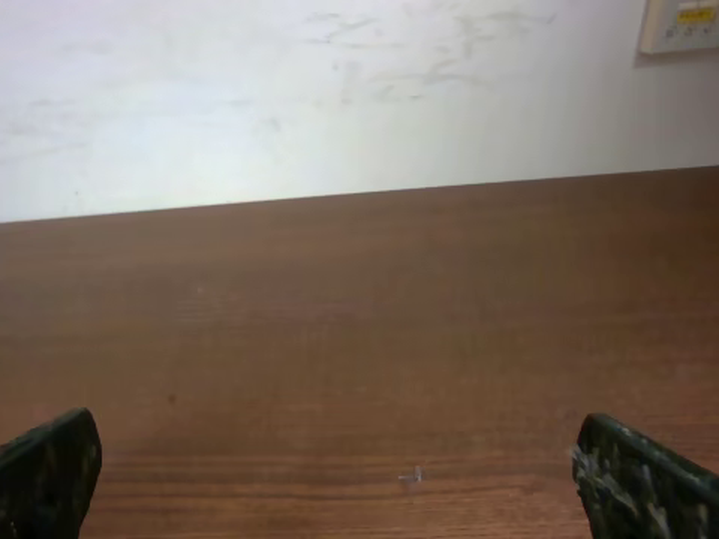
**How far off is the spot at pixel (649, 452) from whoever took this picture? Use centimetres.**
Approx. 8 centimetres.

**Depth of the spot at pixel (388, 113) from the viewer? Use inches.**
Approx. 23 inches.

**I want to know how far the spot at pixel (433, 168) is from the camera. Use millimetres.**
Approx. 610 millimetres.

